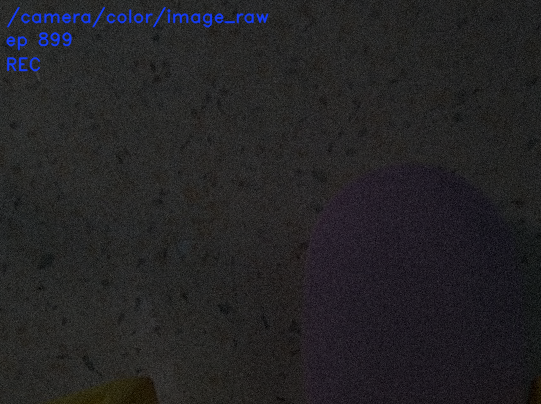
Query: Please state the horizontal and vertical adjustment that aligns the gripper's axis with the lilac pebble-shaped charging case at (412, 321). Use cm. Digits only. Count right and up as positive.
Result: (1.2, 1.7)
